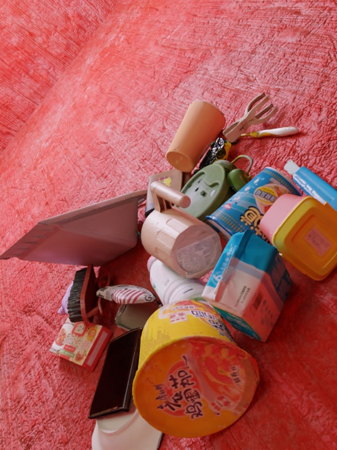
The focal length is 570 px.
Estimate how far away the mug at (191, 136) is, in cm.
107.0
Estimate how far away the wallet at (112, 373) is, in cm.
81.6
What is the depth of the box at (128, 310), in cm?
90.9
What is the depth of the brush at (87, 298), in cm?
103.3
